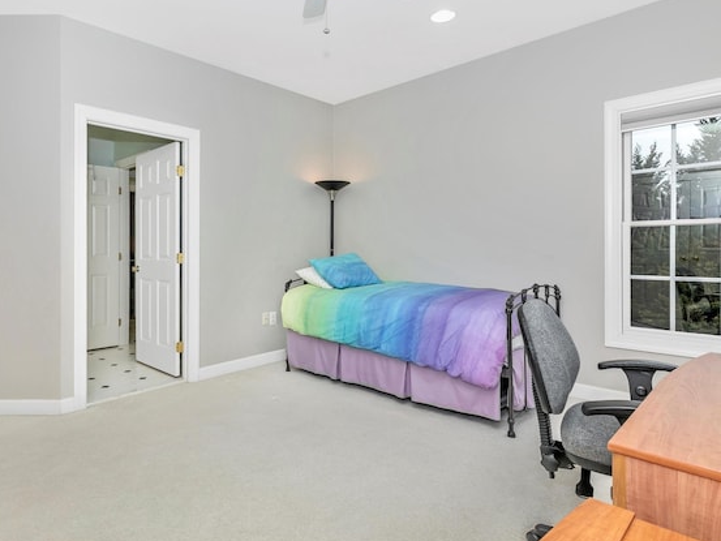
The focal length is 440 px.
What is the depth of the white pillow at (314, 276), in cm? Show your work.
Opposite edges: (295, 271), (333, 288)
Real size ≈ 39.1 cm
Size in pixels = √((333 - 295)² + (288 - 271)²) = 42 px
Distance from the camera = focal length × real size / size in pixels = 440 × 39.1 / 42 = 409.6 cm
